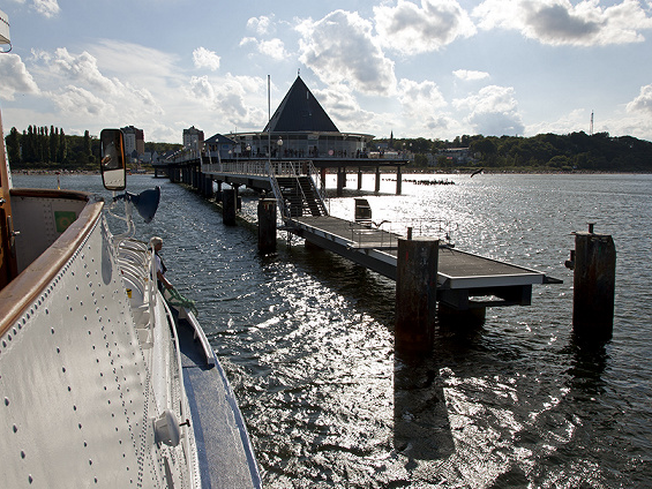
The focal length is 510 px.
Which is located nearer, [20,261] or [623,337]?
[20,261]

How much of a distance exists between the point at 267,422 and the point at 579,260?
785 centimetres

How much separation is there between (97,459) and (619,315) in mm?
15509

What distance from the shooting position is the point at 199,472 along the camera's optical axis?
4.97m

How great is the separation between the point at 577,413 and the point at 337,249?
10.4 m

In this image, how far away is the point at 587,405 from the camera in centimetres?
926

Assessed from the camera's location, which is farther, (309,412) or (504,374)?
(504,374)

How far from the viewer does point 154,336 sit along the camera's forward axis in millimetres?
5240

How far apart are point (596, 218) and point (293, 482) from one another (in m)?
42.1

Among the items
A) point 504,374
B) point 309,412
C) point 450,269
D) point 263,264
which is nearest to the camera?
point 309,412

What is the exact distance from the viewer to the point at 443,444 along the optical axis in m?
7.75

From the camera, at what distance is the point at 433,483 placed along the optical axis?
6.90m

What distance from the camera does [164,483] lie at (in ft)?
11.1

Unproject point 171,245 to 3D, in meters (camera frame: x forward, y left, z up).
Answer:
(25.27, 7.75, -0.03)

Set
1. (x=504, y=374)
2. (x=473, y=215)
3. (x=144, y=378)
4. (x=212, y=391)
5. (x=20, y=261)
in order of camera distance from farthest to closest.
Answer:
(x=473, y=215) → (x=504, y=374) → (x=212, y=391) → (x=20, y=261) → (x=144, y=378)

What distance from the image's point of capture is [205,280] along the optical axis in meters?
17.5

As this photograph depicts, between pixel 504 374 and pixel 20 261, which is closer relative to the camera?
pixel 20 261

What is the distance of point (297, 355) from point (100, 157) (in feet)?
24.0

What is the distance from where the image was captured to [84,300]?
2.30 meters

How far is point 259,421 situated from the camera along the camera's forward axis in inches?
328

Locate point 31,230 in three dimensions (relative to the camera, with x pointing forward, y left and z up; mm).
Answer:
(5190, 3053, 150)

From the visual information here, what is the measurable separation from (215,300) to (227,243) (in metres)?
10.7

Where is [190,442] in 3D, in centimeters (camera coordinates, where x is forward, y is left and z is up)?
(521, 139, -204)
